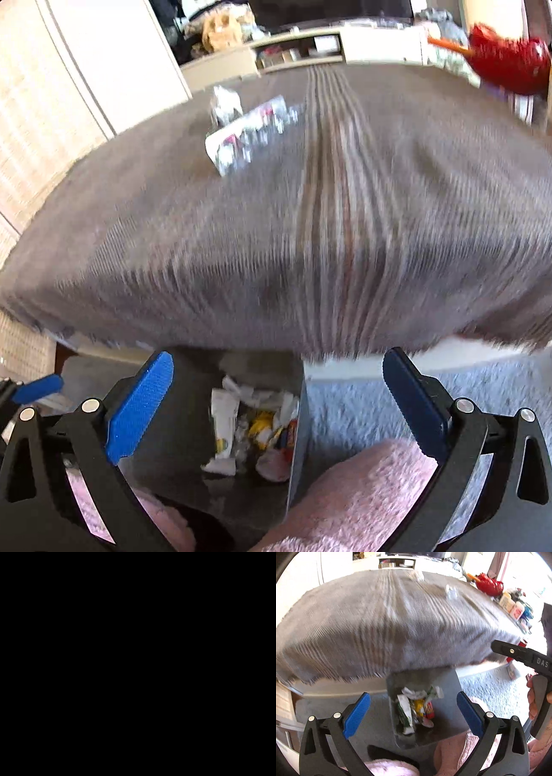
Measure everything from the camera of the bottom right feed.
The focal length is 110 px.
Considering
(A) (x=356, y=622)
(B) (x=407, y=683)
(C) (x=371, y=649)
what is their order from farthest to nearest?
(B) (x=407, y=683)
(C) (x=371, y=649)
(A) (x=356, y=622)

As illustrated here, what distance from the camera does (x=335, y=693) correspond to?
36.3 centimetres

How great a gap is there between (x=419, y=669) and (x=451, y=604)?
0.588 ft

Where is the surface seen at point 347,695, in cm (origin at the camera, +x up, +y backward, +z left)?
(-13.9, -38.1, 29.1)

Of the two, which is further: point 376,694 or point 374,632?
point 376,694

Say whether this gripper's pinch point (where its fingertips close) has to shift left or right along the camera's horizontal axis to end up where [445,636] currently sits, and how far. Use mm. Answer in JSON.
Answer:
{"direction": "right", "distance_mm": 55}

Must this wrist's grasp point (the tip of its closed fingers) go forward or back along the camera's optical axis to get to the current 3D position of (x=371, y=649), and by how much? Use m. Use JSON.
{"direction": "forward", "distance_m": 0.031}

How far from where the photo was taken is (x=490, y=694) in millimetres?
530

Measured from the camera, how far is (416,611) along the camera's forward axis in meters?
0.159

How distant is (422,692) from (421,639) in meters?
0.140

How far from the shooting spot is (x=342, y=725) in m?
0.056

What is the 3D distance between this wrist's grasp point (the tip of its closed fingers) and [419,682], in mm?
135

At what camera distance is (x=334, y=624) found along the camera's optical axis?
0.123m

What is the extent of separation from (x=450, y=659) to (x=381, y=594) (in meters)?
0.230

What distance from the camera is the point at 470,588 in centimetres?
38.5

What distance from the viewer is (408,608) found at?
0.526 ft

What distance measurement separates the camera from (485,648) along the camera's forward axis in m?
0.261

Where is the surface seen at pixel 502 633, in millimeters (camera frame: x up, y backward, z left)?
(83, -210, -242)

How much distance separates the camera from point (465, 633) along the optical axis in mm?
180

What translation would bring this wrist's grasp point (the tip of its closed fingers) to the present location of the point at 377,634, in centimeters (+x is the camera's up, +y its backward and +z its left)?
(7.5, -1.1, 5.1)

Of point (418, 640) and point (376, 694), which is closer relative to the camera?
point (418, 640)

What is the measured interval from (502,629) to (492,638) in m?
0.049

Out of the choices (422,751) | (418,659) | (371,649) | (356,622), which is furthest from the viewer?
(422,751)

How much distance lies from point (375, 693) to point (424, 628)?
36.6 cm

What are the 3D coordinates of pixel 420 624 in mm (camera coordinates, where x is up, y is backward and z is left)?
(57, -148, -9)

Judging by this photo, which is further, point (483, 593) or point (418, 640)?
point (483, 593)

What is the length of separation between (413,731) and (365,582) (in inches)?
16.99
